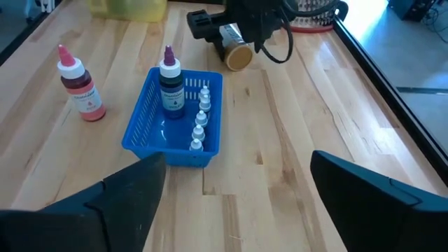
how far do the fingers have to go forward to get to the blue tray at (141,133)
Close to 7.4 inches.

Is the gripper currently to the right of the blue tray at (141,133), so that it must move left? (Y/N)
Y

